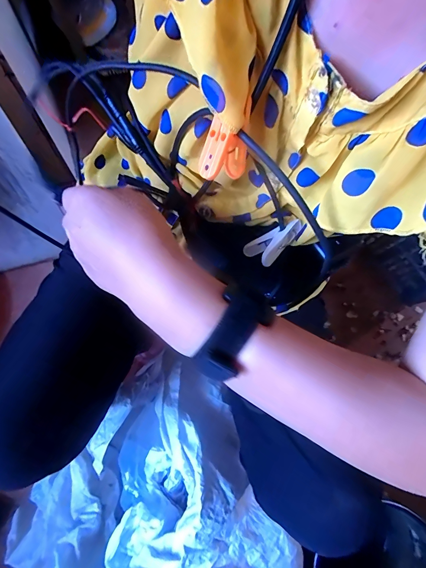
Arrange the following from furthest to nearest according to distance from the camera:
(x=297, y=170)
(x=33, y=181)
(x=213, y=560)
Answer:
(x=33, y=181)
(x=213, y=560)
(x=297, y=170)

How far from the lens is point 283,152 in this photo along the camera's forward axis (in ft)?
0.755

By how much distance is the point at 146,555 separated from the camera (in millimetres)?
427

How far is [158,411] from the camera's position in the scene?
1.505 ft

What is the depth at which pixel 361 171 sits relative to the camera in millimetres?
192

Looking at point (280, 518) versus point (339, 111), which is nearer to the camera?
point (339, 111)

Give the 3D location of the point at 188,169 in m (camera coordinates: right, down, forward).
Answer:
(-0.024, -0.112, 0.292)

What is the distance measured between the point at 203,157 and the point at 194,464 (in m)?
0.403

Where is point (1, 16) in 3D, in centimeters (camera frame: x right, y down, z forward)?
(-42.6, -54.0, 60.2)

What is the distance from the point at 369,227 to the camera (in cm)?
20.8

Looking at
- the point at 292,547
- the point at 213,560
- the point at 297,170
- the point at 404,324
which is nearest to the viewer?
the point at 297,170

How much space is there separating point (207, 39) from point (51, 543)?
0.710 metres

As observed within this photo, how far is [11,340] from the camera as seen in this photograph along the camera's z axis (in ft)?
1.192

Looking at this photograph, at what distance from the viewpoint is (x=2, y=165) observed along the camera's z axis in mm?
600

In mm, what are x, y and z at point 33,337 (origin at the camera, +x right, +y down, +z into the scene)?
(-211, 63, 352)

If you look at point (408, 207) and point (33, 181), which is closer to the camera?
point (408, 207)

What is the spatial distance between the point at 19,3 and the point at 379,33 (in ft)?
3.339

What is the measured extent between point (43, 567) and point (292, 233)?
25.60 inches

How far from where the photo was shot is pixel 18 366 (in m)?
0.336

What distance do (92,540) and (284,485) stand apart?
0.405m

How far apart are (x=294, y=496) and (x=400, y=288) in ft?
2.243

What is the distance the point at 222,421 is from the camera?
499 millimetres

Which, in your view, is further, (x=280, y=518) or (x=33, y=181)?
(x=33, y=181)
